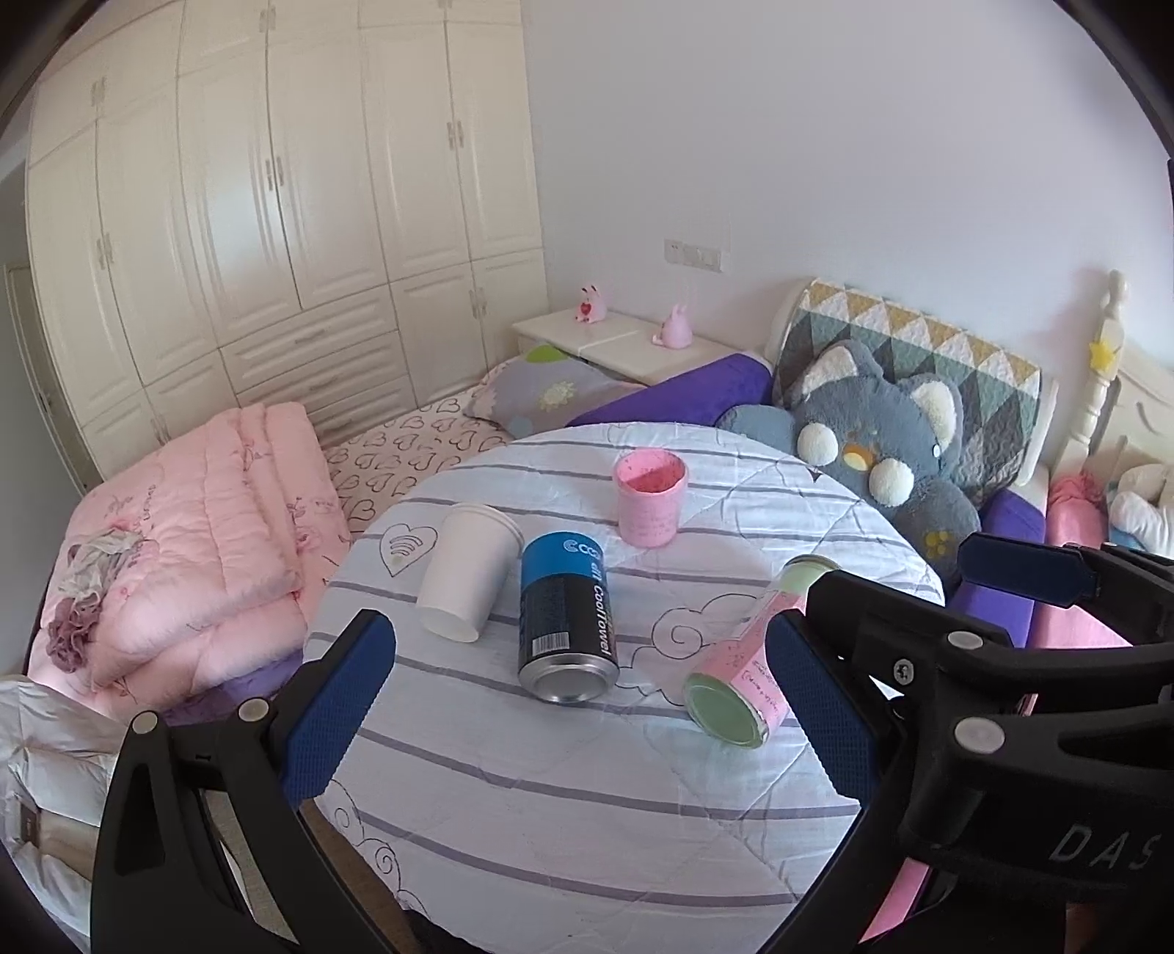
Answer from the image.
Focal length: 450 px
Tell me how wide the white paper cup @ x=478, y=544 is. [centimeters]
5.8 cm

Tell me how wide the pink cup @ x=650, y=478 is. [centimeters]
5.5 cm

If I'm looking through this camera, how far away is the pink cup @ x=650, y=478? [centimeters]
41.2 cm

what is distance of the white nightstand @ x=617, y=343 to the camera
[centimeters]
152.6 cm

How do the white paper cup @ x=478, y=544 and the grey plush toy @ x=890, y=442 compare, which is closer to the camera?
the white paper cup

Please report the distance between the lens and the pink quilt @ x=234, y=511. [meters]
0.771 m

